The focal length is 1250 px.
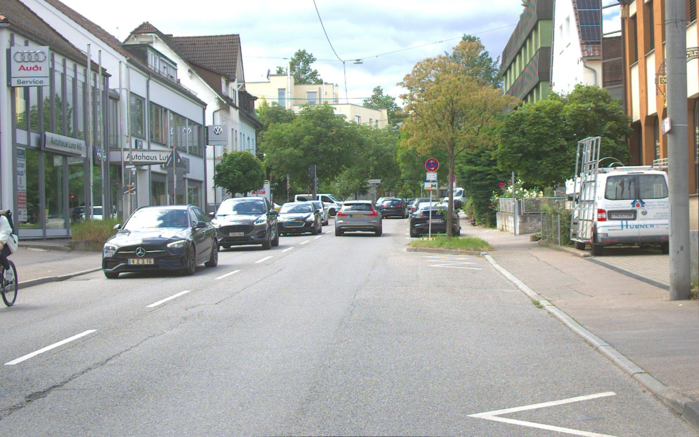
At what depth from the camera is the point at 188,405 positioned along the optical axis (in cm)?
914

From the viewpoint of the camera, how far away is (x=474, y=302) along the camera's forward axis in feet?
60.3

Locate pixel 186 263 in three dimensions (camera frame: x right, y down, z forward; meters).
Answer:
(-3.27, 1.00, 25.48)

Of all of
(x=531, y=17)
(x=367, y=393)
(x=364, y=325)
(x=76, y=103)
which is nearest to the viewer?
(x=367, y=393)

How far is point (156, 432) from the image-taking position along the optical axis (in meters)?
8.12

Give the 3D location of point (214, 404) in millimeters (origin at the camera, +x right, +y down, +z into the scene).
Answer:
(-969, 1379, 9115)

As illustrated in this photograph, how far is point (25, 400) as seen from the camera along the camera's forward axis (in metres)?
9.45

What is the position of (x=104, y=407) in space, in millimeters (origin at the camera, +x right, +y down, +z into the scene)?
(-1758, 1390, 9034)

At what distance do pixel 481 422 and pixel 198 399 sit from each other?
2.28m

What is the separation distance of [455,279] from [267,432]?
15488mm

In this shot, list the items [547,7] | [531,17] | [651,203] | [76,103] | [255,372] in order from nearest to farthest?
[255,372] → [651,203] → [76,103] → [547,7] → [531,17]

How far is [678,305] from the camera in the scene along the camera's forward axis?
16412mm

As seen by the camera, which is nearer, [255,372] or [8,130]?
[255,372]

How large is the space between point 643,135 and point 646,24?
10.8 feet

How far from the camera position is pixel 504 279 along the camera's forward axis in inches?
935

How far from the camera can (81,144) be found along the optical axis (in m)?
43.2

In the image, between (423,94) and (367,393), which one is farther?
(423,94)

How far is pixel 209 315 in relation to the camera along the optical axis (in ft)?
52.9

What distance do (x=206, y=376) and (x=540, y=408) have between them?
2.99 meters

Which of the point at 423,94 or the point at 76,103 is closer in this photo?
the point at 423,94

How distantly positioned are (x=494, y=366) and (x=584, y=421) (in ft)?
9.43

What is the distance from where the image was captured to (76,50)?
4374cm

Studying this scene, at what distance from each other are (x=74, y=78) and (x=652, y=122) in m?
20.2
